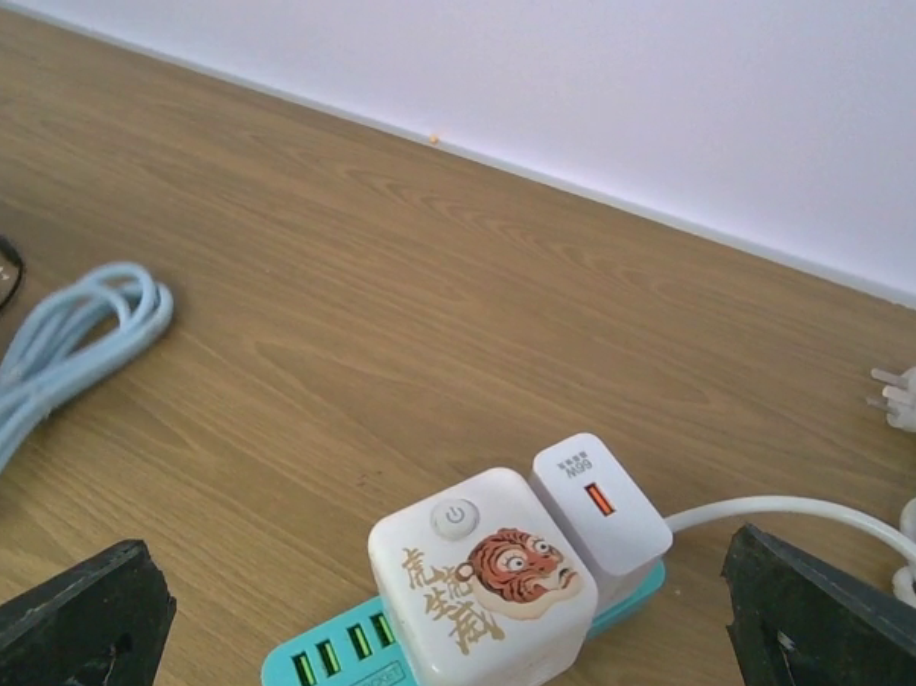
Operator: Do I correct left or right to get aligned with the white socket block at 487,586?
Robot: Right.
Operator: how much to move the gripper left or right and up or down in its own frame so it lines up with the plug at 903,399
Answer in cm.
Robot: Right: 23.6 centimetres, then down: 7.7 centimetres.
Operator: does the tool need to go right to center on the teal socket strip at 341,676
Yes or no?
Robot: No.
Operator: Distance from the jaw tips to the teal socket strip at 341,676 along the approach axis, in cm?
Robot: Around 7.0 centimetres.
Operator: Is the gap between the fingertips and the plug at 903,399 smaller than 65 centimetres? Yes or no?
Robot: Yes.
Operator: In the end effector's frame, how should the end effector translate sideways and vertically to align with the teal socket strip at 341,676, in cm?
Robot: Left: 3.7 centimetres, then down: 12.1 centimetres.
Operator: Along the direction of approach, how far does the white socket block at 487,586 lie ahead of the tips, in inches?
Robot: Around 2.2 inches.
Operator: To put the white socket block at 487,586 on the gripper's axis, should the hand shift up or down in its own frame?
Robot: Down.
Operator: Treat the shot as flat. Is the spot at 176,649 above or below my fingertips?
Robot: Below.
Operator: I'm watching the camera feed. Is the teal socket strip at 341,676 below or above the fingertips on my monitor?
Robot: Below.
